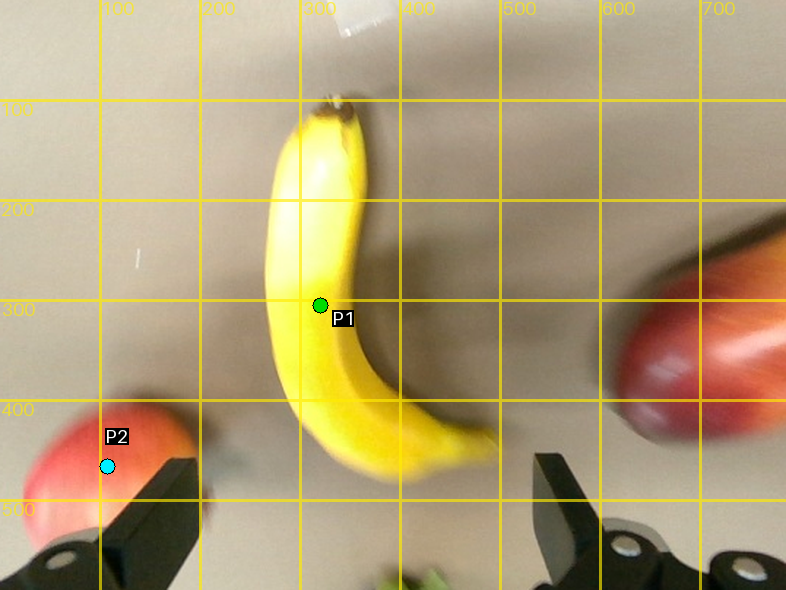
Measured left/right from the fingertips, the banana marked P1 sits 2.3 cm to the left.
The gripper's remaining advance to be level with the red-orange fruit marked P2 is 9.7 cm.
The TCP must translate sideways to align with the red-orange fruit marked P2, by 13.1 cm to the left.
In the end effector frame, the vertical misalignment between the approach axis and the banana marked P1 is 3.7 cm up.
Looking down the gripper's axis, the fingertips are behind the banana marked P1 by 6.2 cm.
